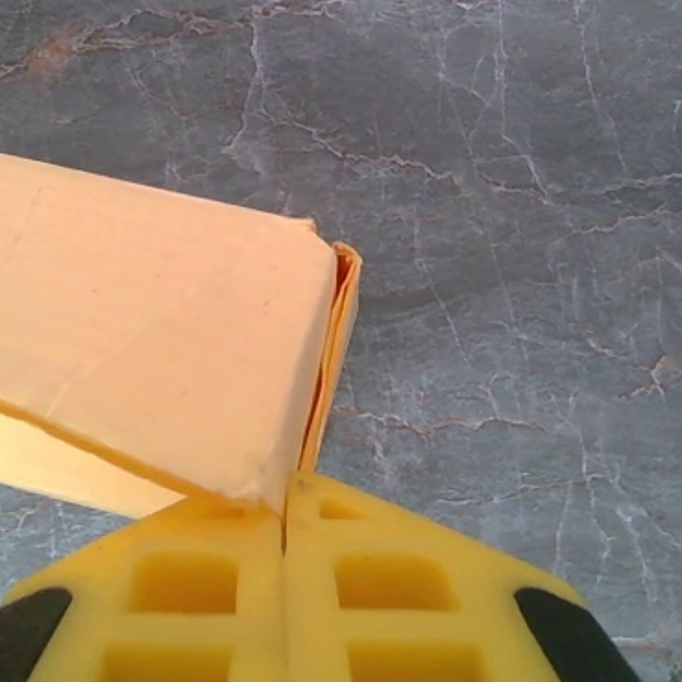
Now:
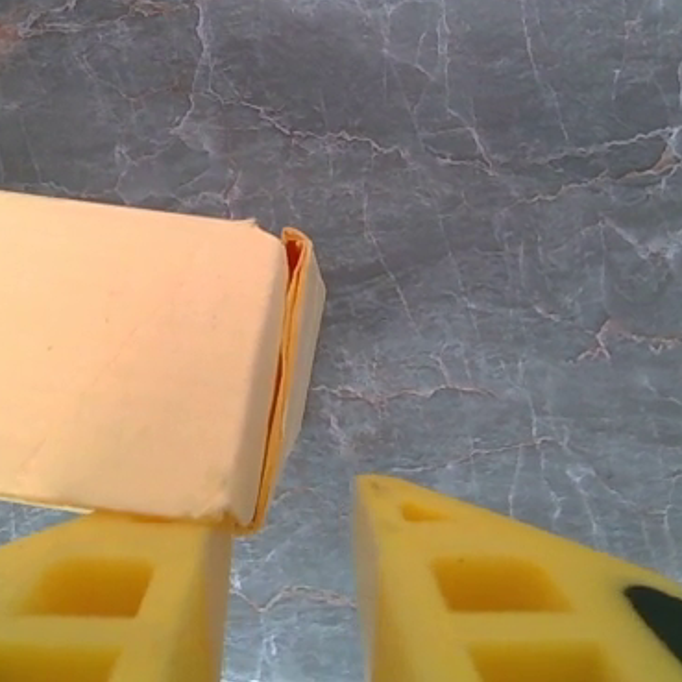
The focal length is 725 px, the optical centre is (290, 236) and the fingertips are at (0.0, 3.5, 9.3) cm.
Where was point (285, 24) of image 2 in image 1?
[340, 46]
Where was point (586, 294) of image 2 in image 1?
[642, 329]
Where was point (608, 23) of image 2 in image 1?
[671, 52]
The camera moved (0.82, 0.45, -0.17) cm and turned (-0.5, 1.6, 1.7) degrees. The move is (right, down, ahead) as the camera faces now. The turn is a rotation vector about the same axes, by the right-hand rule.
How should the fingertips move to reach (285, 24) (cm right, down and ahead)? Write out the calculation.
Same point in image 1: (340, 46)
Lens distortion: small
With the camera's turn undone = (340, 46) rotated by (0.5, -1.6, -1.7) degrees = (314, 38)
Shift in x = 314 - 285 = 29 px
Pixels from centre = 314 - 290 = 24 px
Depth = (focal length * move right - pixels from centre * move ahead) / shift = (725 * 0.82 - 24 * (-0.17)) / 29 = (594.5 - (-4.08)) / 29 = 598.58 / 29 = 20.6 cm
Right of the camera = (x - centre x) * depth / focal length = (285 - 290) * 20.6 / 725 = -0.1 cm
Down from the camera = (y - centre y) * depth / focal length = (24 - 236) * 20.6 / 725 = -6.0 cm
From the fingertips = (right, down, depth) - fingertips = (-0.1, -6.0, 20.6) - (0.0, 3.5, 9.3) = (-0.1, -9.5, 11.3) cm
If I closed now, would that point be between the fingertips? no
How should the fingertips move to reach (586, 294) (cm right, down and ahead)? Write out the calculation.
Same point in image 1: (642, 329)
Lens distortion: small
With the camera's turn undone = (642, 329) rotated by (0.5, -1.6, -1.7) degrees = (619, 311)
Shift in x = 619 - 586 = 33 px
Pixels from centre = 619 - 290 = 329 px
Depth = (focal length * move right - pixels from centre * move ahead) / shift = (725 * 0.82 - 329 * (-0.17)) / 33 = (594.5 - (-55.93)) / 33 = 650.43 / 33 = 19.7 cm
Right of the camera = (x - centre x) * depth / focal length = (586 - 290) * 19.7 / 725 = 8.0 cm
Down from the camera = (y - centre y) * depth / focal length = (294 - 236) * 19.7 / 725 = 1.6 cm
From the fingertips = (right, down, depth) - fingertips = (8.0, 1.6, 19.7) - (0.0, 3.5, 9.3) = (8.0, -1.9, 10.4) cm
If I closed now, would that point be between the fingertips? no
